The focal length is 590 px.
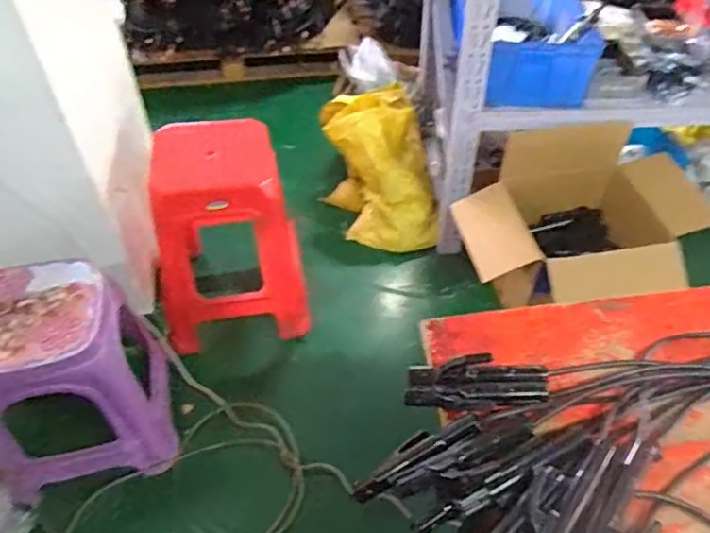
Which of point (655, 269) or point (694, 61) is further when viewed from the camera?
point (694, 61)

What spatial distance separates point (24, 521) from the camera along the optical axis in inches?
54.35

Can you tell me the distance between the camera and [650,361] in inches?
31.82

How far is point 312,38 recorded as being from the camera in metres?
2.756

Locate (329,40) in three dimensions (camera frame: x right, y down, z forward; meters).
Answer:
(-0.112, -1.050, 2.775)

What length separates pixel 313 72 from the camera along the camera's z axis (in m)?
2.766

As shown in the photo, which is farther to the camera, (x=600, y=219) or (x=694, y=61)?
(x=600, y=219)

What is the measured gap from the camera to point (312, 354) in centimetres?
175.4

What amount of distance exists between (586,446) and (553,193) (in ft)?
4.205

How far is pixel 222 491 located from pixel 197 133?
905mm

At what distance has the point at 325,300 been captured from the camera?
1.831 meters

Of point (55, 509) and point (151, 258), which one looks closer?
point (55, 509)

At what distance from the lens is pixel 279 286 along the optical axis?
171.0 centimetres

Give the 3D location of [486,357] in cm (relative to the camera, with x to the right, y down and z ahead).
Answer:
(18.0, 12.5, 79.7)

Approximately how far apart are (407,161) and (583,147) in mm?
608

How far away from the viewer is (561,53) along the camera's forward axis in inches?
60.54

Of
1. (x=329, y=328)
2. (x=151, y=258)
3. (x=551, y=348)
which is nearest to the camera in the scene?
(x=551, y=348)

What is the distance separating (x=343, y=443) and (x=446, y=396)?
1003 mm

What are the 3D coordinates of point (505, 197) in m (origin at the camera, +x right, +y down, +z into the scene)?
(0.427, -0.196, 1.645)

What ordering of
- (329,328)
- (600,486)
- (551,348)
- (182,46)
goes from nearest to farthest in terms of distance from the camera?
(600,486) → (551,348) → (329,328) → (182,46)

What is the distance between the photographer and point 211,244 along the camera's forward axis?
6.023ft

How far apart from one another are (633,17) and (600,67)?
337mm

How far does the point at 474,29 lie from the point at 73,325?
1.130 meters
